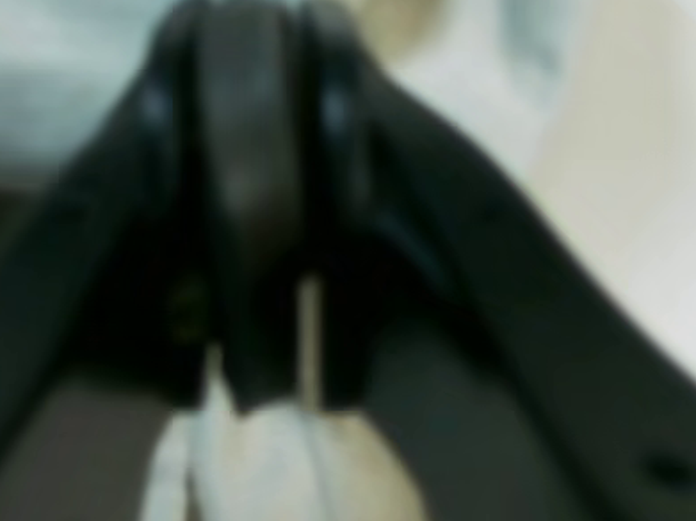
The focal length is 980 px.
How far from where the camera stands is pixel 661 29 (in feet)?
0.628

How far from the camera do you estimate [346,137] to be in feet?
0.309

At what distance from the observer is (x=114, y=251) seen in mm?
81

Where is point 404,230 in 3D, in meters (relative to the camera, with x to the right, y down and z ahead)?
(0.005, -0.003, 0.086)

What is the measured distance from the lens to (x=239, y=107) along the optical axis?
9.1 centimetres

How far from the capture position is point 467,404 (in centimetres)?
7.8

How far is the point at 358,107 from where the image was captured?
96 mm

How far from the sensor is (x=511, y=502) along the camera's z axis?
7.2cm

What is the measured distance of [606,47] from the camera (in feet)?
0.620

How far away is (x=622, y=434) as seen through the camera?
6.4 cm

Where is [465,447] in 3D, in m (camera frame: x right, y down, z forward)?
(0.009, 0.014, 0.080)

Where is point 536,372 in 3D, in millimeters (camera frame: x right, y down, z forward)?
(13, 7, 69)
